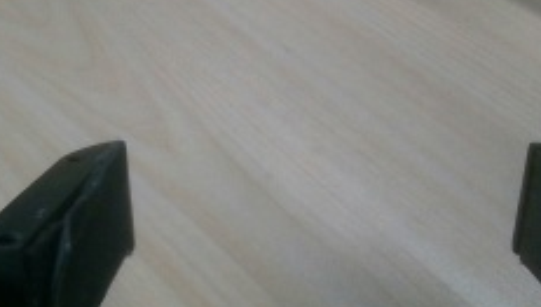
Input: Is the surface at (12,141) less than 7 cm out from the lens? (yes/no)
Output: no
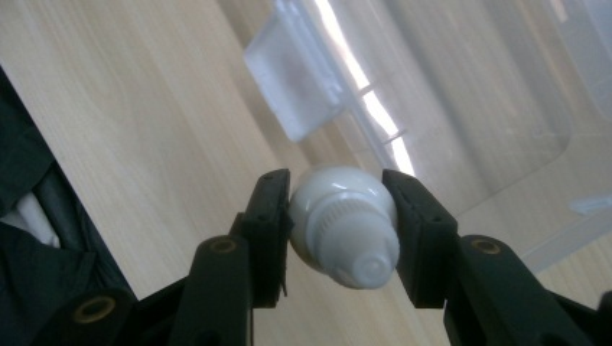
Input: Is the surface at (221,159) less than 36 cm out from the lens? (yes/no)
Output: yes
